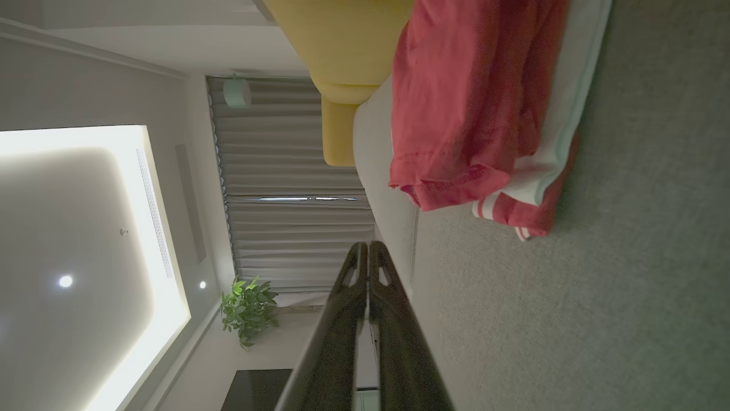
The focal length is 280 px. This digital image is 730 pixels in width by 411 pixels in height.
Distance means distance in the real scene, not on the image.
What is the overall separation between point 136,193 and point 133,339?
1.28 metres

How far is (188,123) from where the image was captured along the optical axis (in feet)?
11.01

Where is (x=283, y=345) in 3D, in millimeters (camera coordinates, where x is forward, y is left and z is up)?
(3289, 969, -1373)

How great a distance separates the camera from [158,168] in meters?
2.85

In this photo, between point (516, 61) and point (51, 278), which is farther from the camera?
point (51, 278)

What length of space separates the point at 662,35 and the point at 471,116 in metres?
0.07

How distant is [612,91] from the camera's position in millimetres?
116

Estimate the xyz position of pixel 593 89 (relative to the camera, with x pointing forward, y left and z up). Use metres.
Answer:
(0.124, -0.104, 0.063)

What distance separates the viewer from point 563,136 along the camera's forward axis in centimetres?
12.7

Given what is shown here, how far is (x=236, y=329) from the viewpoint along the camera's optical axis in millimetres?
3464

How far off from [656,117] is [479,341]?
6.95 inches

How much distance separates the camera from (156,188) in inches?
106.92

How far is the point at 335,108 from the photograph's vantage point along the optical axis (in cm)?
261.0

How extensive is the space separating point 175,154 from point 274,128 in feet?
3.77

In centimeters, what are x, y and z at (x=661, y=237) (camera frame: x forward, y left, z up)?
(10.0, -11.0, -0.4)

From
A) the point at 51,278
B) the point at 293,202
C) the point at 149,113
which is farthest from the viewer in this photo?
the point at 293,202

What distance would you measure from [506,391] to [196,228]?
13.431 feet

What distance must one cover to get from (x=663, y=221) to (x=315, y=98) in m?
3.73

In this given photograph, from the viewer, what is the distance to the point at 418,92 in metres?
0.17

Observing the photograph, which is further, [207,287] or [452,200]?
[207,287]

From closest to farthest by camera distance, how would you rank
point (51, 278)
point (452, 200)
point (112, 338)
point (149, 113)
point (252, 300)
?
point (452, 200), point (51, 278), point (112, 338), point (149, 113), point (252, 300)

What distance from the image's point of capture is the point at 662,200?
3.91 inches

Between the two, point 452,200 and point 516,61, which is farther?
point 452,200
